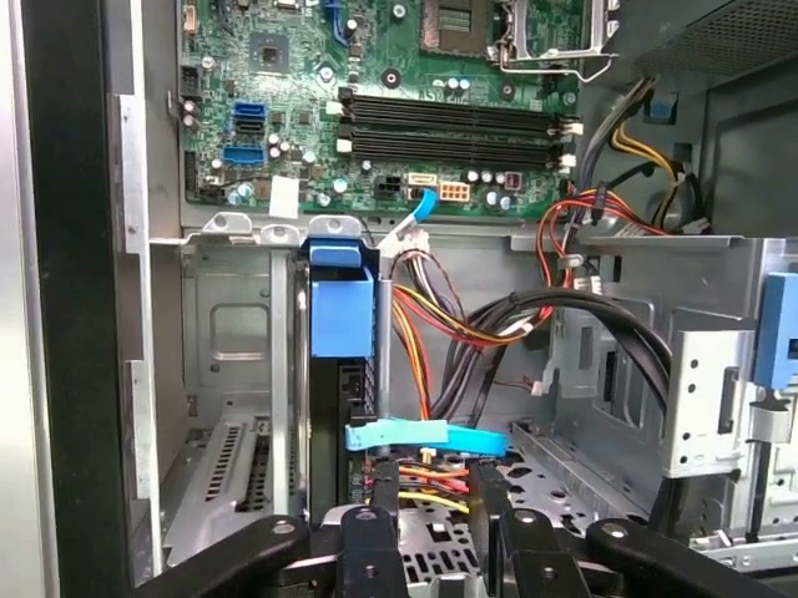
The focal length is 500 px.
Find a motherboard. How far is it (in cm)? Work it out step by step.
Location: (353, 106)
Edge pixels: (180, 109), (575, 109)
Size in pixels = 575 - 180 = 395 px
Actual size ≈ 24.4 cm
Depth = focal length · actual size / size in pixels = 500 · 24.4 / 395 = 30.9 cm
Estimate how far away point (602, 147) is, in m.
0.32
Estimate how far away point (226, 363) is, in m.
0.31
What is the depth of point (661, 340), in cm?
23.3
